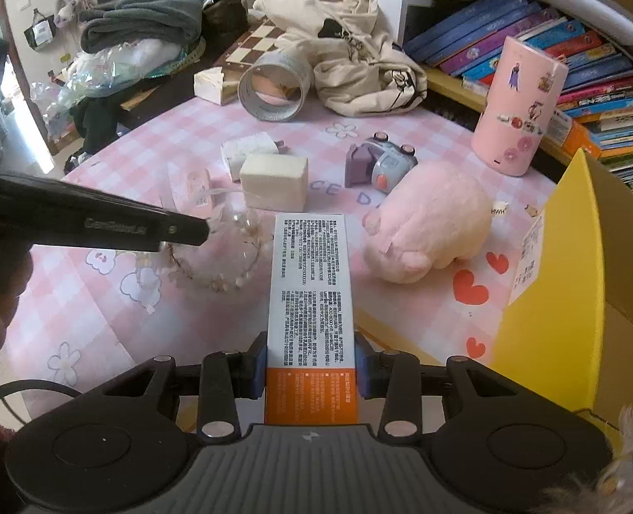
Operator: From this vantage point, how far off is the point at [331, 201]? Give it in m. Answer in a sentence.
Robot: In camera coordinates, the point at [331, 201] has a depth of 0.283 m.
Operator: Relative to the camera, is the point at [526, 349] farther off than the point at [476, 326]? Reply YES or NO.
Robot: NO
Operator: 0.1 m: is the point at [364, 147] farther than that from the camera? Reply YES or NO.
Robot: YES
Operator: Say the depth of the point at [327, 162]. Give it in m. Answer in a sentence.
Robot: Looking through the camera, the point at [327, 162] is about 0.319 m away.
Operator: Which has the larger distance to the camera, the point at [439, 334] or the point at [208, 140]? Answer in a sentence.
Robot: In this photo, of the point at [439, 334] and the point at [208, 140], the more distant one is the point at [208, 140].
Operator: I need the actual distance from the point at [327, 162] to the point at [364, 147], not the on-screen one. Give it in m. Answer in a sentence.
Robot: The point at [327, 162] and the point at [364, 147] are 0.050 m apart.
